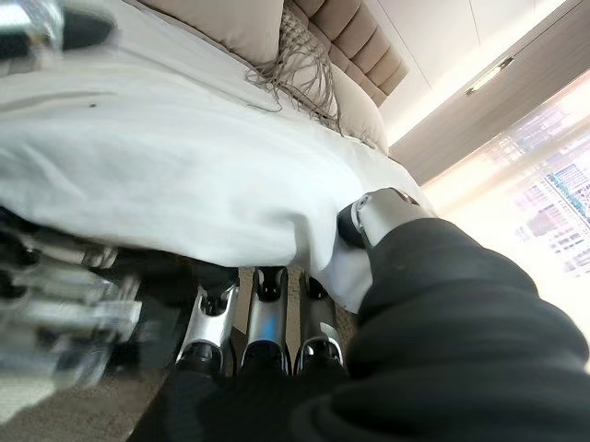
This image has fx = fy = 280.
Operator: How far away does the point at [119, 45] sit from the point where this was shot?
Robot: Roughly 43.5 cm.
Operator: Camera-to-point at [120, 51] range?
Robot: Roughly 42.7 cm.
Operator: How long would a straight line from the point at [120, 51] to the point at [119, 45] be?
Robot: Roughly 1.7 cm.
